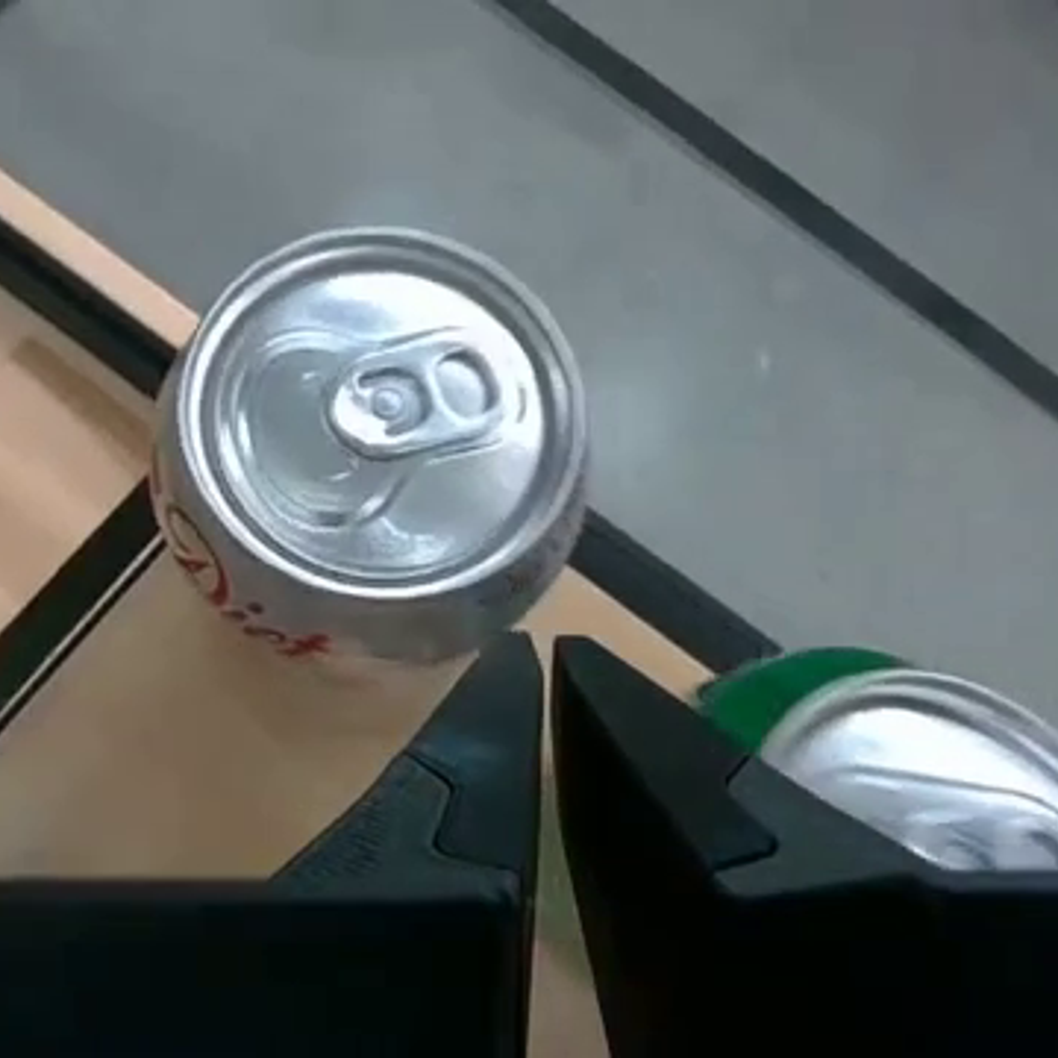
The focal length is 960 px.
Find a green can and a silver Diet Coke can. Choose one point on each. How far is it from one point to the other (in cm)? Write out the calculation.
Green can: at (906, 745), depth ≈ 12.5 cm
Silver Diet Coke can: at (371, 483), depth ≈ 12.3 cm
Difference in the image plane ≈ 7.8 cm
Depth difference = 12.5 - 12.3 = 0.2 cm
Distance = √(difference in the image plane² + depth difference²) = √(7.8² + 0.2²) = 7.8 cm
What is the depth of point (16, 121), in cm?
136.0
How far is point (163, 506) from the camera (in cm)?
13.1
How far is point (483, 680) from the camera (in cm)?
9.0
